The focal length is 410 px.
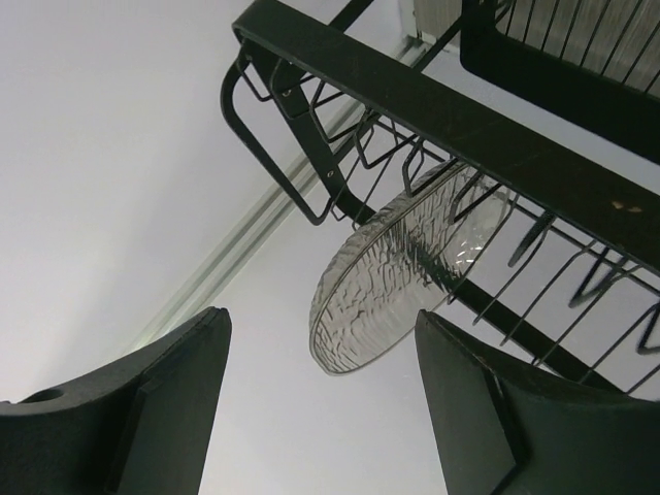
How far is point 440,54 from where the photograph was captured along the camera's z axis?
505 millimetres

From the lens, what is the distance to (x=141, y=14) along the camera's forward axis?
29.0 cm

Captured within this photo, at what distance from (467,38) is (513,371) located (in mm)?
358

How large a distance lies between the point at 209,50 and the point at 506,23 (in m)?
0.263

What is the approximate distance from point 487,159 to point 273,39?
0.094 m

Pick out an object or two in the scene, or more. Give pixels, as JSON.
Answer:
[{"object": "clear textured glass dish", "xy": [402, 263]}]

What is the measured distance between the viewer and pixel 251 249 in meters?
0.500

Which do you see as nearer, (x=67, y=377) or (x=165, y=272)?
(x=67, y=377)

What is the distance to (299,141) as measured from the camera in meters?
0.239

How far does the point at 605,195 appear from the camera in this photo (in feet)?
0.349

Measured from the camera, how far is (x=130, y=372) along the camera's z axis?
0.254ft

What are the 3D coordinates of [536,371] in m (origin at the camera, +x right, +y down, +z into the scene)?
(0.038, 0.022, 0.074)

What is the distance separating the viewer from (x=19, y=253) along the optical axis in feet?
1.062

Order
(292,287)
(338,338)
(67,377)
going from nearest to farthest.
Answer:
(67,377) < (338,338) < (292,287)

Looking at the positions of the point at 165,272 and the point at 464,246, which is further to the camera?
the point at 165,272

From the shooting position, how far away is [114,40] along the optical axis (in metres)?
0.287

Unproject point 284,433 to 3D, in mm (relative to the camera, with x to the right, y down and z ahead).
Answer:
(-50, 197, 432)

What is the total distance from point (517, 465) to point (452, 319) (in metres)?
0.044
